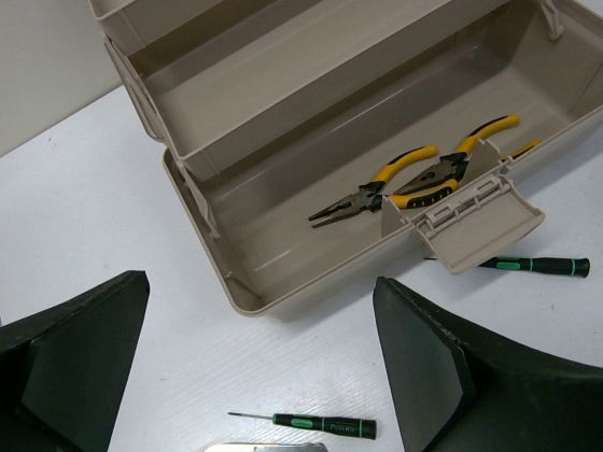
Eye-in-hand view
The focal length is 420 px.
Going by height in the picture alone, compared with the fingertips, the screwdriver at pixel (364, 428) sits lower.
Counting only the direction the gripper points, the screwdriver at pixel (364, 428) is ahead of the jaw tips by 2.6 centimetres.
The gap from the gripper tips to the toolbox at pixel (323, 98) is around 28.1 centimetres.
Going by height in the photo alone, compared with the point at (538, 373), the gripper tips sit higher.
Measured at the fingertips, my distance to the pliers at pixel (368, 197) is 35.1 centimetres.
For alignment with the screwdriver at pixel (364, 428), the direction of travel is right.
